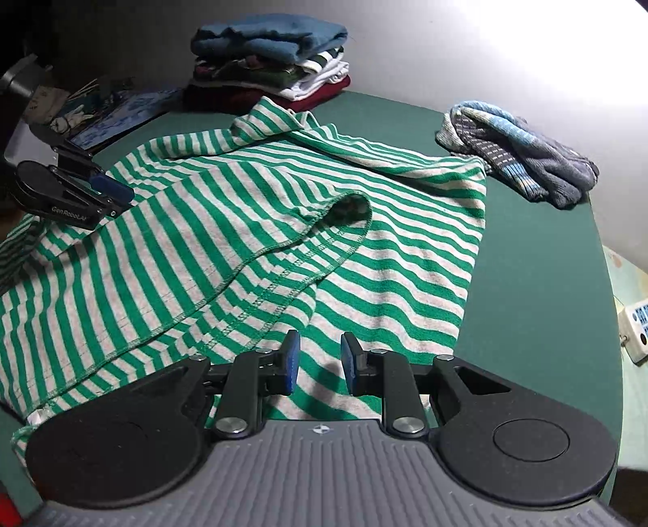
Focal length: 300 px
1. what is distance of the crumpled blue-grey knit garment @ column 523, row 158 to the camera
319 mm.
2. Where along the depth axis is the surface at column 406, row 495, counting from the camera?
37 mm.
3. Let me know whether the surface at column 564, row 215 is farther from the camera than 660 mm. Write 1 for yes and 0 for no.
0
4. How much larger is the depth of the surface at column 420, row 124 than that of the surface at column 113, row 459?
409 mm.
